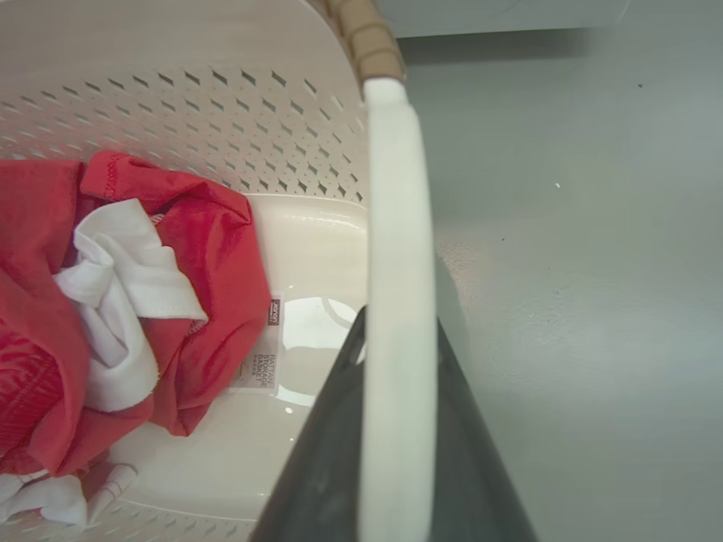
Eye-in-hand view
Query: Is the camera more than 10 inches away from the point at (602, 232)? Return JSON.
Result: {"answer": false}
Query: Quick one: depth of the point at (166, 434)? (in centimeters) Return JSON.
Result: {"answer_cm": 23.5}
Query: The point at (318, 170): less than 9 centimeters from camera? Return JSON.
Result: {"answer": false}
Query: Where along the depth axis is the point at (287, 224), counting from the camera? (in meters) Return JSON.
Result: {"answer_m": 0.244}
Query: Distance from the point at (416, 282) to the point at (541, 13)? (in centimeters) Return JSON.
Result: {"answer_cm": 21.6}
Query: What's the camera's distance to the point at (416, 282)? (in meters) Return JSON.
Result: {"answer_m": 0.063}
